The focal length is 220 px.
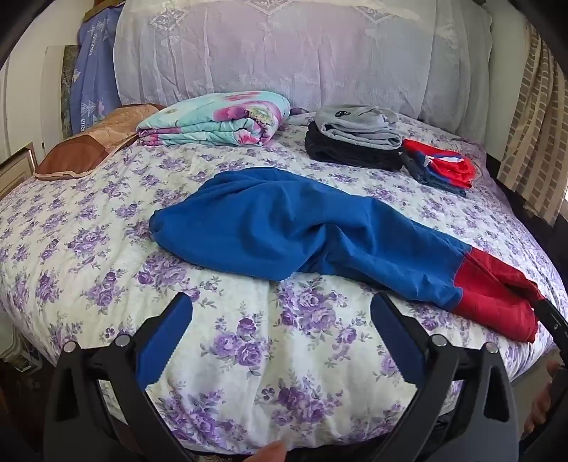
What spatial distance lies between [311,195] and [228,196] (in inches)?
3.79

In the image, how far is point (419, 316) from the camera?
7.59 inches

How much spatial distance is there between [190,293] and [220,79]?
36.79 inches

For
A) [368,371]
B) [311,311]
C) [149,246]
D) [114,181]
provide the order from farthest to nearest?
[114,181]
[149,246]
[311,311]
[368,371]

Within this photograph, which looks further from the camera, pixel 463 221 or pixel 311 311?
pixel 463 221

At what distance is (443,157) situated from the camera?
0.517 m

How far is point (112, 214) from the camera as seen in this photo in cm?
26.4

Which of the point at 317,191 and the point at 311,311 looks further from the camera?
the point at 317,191

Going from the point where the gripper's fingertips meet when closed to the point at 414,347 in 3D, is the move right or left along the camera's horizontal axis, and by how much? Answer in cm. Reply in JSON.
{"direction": "right", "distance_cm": 5.1}

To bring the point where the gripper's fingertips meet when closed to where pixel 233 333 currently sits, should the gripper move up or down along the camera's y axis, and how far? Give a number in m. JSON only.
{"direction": "down", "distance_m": 0.049}

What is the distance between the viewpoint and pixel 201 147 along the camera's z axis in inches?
20.43

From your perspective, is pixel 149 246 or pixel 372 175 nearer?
pixel 149 246

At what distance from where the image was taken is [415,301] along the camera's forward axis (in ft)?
0.685

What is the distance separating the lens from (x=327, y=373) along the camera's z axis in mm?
152

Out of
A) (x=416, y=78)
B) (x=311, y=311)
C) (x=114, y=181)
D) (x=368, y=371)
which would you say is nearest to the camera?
(x=368, y=371)

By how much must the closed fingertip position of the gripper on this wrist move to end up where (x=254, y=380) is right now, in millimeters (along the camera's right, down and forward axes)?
(-20, 81, 13)

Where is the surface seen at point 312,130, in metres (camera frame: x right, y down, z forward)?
(0.098, -0.313, 0.609)

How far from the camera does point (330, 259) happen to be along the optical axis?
23.0cm

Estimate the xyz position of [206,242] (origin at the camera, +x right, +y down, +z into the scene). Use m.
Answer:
(-0.073, 0.009, 0.207)

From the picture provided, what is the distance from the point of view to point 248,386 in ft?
0.452

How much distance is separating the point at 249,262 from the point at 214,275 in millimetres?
36

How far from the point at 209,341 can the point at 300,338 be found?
78 millimetres

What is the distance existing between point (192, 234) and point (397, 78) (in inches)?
37.94

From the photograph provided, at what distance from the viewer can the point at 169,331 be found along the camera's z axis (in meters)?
0.079

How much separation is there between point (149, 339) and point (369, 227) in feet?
0.805

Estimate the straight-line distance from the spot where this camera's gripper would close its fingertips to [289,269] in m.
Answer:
0.081

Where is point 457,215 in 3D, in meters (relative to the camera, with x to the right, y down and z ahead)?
(0.440, -0.044, 0.408)
